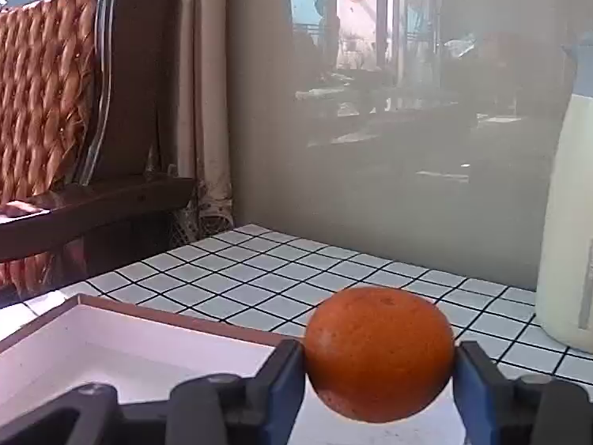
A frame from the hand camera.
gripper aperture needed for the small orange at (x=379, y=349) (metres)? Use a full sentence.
The breadth of the small orange at (x=379, y=349) is about 0.033 m.
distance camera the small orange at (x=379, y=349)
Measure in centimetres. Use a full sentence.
The estimated depth of the small orange at (x=379, y=349) from the camera is 12.4 cm.
